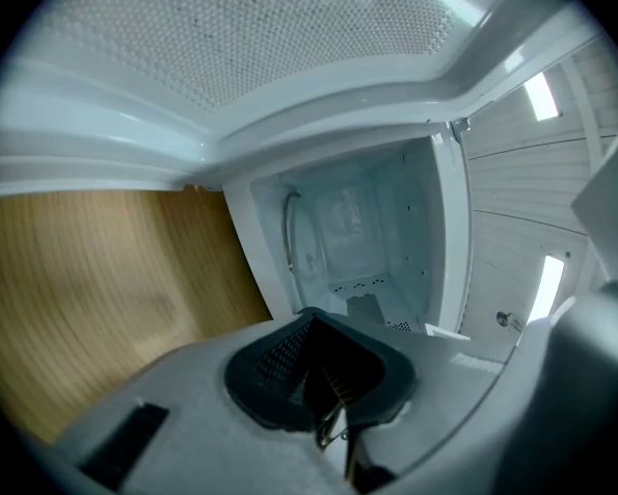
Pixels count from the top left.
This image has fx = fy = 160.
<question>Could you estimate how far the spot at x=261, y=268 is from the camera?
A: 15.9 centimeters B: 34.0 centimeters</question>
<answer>A</answer>
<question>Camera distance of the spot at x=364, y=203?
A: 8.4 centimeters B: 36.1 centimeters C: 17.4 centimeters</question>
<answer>B</answer>
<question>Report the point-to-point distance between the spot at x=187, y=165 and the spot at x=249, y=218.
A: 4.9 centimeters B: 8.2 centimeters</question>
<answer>B</answer>
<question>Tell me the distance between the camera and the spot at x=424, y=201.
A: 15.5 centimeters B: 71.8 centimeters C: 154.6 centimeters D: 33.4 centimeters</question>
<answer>A</answer>
